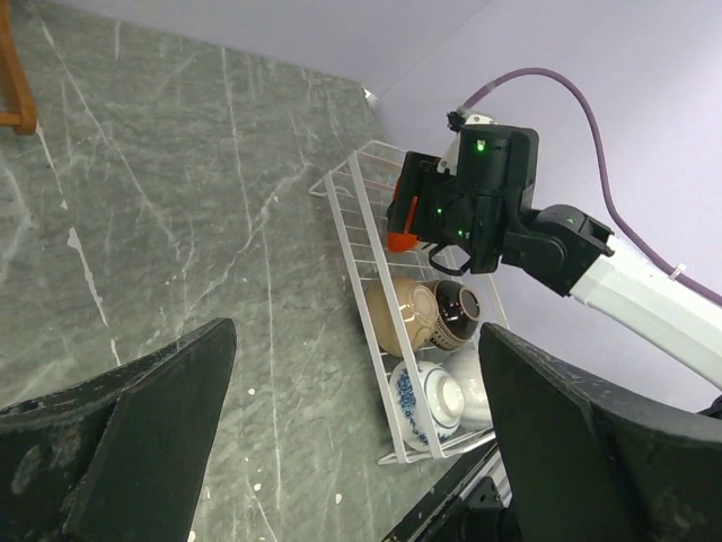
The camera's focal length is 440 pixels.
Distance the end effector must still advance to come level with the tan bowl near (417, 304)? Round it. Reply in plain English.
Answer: Projected onto the approach axis, the distance from the fingertips to the tan bowl near (417, 304) comes to 25 centimeters.
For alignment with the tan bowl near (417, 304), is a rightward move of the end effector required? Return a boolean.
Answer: true
